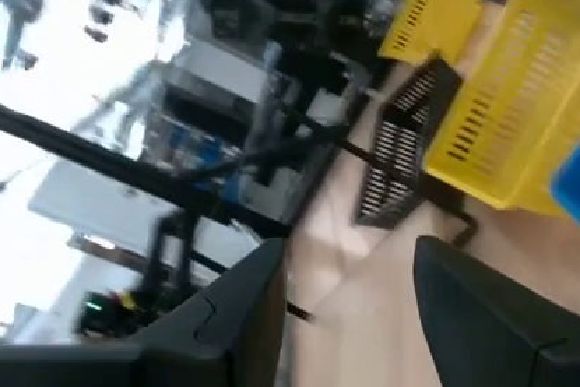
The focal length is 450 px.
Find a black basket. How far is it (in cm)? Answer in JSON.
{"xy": [414, 108], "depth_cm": 47.7}
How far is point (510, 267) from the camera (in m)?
0.273
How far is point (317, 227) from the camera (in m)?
0.628
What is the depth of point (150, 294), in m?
0.759
